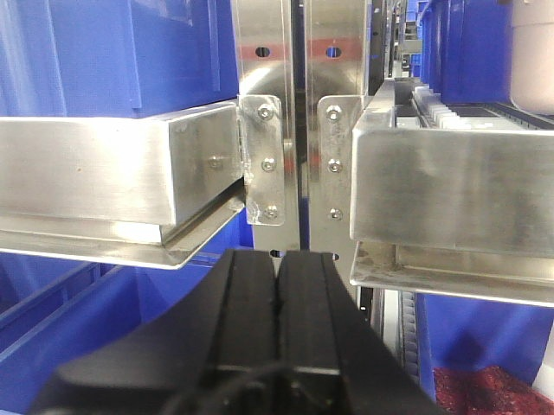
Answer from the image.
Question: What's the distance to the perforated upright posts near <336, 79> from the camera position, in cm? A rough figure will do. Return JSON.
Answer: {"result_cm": 34}

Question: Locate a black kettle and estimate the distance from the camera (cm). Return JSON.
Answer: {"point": null, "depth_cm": null}

